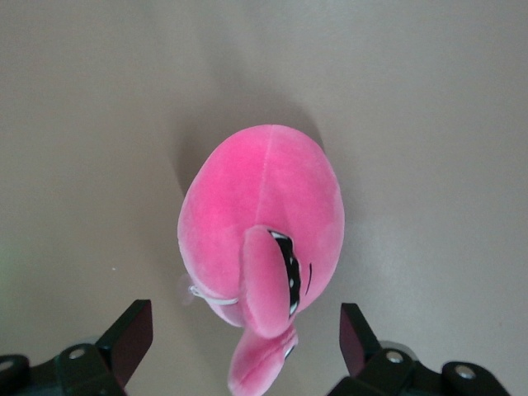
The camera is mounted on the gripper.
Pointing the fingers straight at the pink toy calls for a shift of zero centimetres to the right and three centimetres up.
